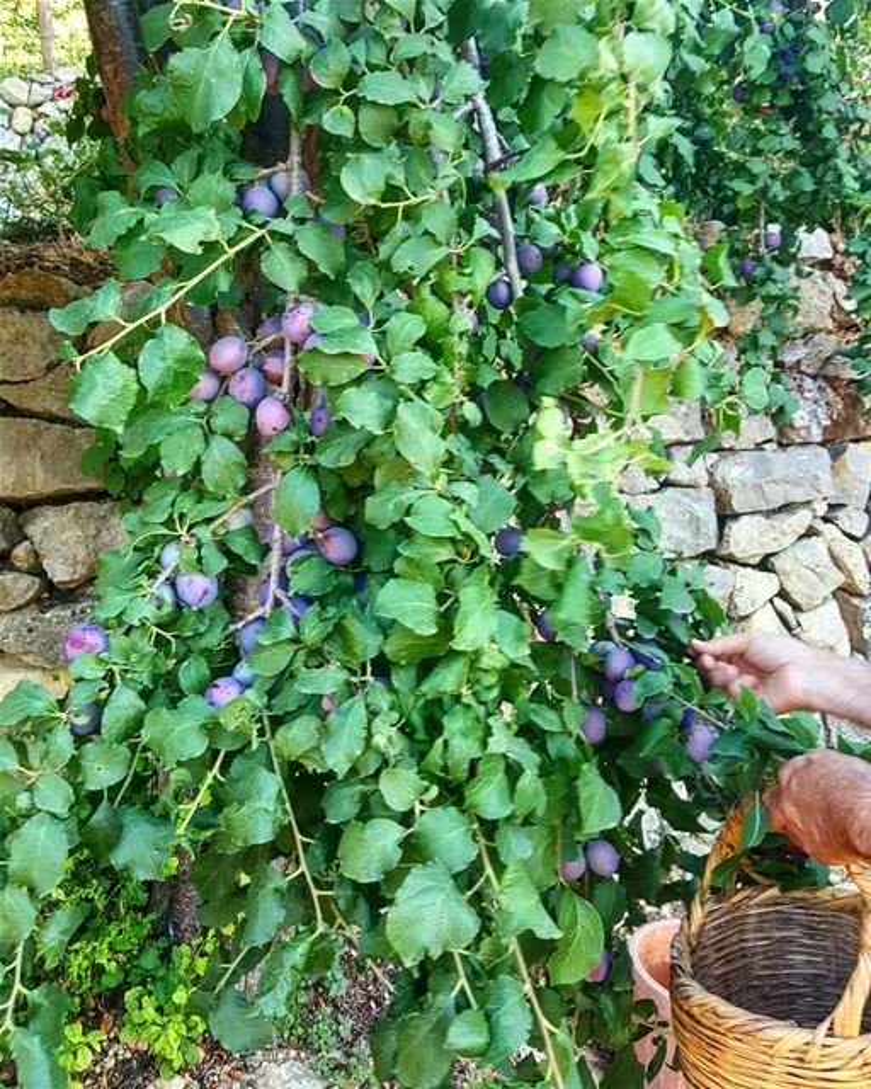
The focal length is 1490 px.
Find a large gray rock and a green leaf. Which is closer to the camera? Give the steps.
Large gray rock: pixel (771, 478), depth ≈ 369.3 cm
Green leaf: pixel (429, 916), depth ≈ 119.5 cm
Compare the depths: 119.5 < 369.3
Closer: green leaf
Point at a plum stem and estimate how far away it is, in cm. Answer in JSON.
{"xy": [494, 157], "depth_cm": 143.7}
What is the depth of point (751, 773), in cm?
139.2
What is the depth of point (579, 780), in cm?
132.5
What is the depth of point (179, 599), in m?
1.40
